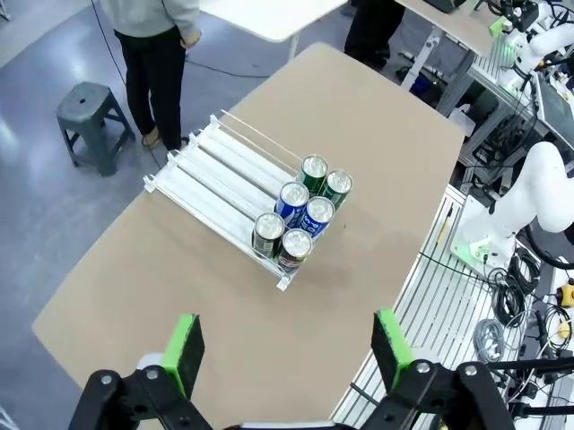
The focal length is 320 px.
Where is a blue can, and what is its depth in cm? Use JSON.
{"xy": [293, 196], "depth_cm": 56.9}
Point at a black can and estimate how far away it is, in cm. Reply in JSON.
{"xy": [270, 224], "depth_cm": 55.9}
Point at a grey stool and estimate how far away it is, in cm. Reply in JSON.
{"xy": [82, 111], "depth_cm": 127.8}
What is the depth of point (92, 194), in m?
1.555
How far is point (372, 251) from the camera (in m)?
0.710
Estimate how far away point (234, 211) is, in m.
0.685
